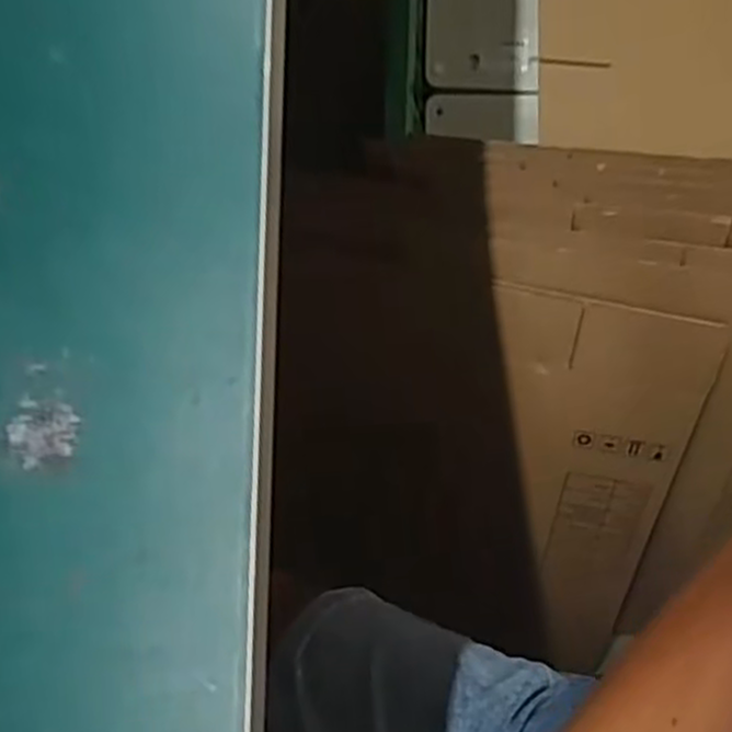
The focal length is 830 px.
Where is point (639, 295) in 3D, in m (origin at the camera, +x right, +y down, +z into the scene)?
(0.215, -0.053, 0.636)

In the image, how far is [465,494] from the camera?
0.772 metres

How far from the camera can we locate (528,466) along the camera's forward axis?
0.745 meters

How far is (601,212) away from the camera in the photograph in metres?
0.622

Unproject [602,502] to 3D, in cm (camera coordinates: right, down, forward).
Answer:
(22.6, 12.7, 74.8)

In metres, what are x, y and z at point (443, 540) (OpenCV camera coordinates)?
(0.079, 0.168, 0.783)

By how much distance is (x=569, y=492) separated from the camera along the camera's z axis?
29.59 inches

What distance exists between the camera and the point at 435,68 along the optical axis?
2.600ft

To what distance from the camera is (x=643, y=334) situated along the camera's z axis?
25.53 inches

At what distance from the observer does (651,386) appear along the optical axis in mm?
670

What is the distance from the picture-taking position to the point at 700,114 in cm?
72.7

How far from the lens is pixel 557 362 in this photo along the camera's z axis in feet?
2.209
